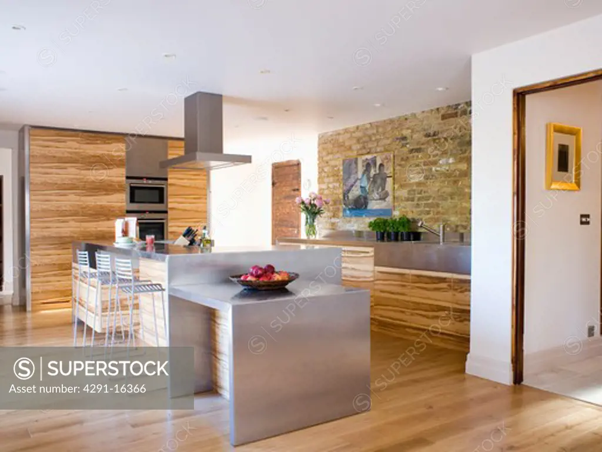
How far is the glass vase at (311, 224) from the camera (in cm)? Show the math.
Opposite edges: (310, 214), (311, 238)
True size ≈ 33.3 cm
Size in pixels = √((311 − 310)² + (238 − 214)²) = 24 px
Focal length ≈ 540 px
Distance from the camera = focal length × true size ÷ size in pixels = 540 × 33.3 ÷ 24 = 749.2 cm
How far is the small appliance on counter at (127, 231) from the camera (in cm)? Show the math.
Opposite edges: (125, 216), (125, 245)
True size ≈ 30.4 cm
Size in pixels = 245 − 216 = 29 px
Distance from the camera = focal length × true size ÷ size in pixels = 540 × 30.4 ÷ 29 = 566.1 cm
